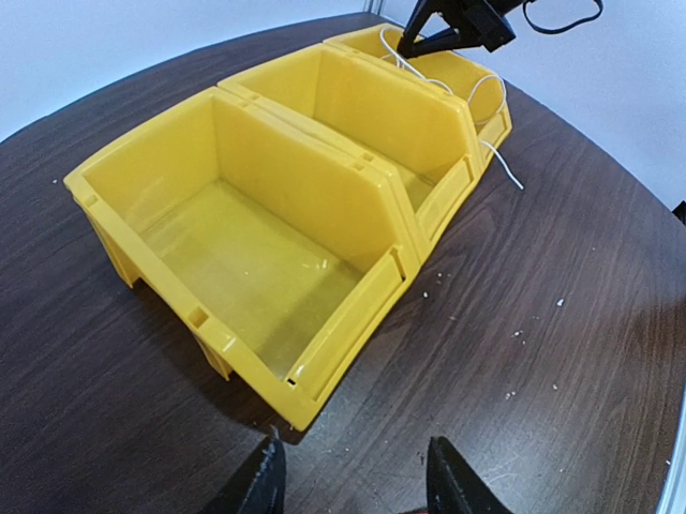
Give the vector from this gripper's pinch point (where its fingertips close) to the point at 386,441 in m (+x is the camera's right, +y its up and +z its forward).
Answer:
(0.018, -0.046, 0.095)

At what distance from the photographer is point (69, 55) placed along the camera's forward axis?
0.924 ft

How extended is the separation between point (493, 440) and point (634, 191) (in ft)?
1.48

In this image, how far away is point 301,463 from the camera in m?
0.17

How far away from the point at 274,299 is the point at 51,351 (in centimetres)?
15.6

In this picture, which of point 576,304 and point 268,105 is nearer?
point 268,105

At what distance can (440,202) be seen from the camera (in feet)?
0.79

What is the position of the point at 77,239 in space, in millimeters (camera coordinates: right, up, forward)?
(-206, 21, 217)

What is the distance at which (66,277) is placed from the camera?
0.20 meters

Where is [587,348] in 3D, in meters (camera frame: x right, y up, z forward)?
(0.192, -0.066, 0.247)

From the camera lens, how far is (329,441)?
0.18 meters

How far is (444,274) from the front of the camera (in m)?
0.26

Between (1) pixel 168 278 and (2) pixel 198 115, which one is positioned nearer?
(1) pixel 168 278

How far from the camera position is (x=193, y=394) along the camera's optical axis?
182 mm

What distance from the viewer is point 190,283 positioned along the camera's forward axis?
0.706ft

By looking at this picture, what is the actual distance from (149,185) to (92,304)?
8.8 centimetres

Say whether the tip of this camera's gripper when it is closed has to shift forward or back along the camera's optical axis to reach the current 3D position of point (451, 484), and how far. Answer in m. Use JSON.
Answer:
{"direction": "back", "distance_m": 0.026}

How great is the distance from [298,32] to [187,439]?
0.54 metres

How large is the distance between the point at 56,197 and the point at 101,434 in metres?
0.20

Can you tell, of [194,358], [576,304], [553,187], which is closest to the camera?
[194,358]

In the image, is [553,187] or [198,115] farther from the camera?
[553,187]

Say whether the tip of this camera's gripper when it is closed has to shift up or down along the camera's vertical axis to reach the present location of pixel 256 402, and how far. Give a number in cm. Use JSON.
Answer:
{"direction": "down", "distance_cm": 2.2}

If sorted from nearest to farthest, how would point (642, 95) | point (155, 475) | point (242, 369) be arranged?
point (242, 369)
point (155, 475)
point (642, 95)

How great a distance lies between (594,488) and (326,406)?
202mm

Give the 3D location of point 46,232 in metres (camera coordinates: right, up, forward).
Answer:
(-0.241, 0.028, 0.214)

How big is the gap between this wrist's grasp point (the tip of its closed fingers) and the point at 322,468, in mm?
99

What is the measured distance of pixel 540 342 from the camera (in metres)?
0.24
